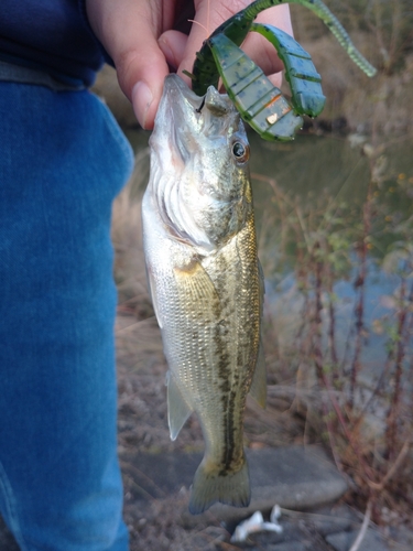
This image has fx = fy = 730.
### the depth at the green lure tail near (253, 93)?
The green lure tail near (253, 93) sits about 29.9 cm away.

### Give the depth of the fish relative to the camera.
37.1 cm.

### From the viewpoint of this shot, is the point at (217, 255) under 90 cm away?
Yes.

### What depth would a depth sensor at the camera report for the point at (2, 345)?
38.1 cm, roughly.

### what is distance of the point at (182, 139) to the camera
36.0 cm from the camera.

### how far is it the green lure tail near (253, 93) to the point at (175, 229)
Estimated: 9.4 cm.

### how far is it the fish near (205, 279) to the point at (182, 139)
Just about 7.0 cm.

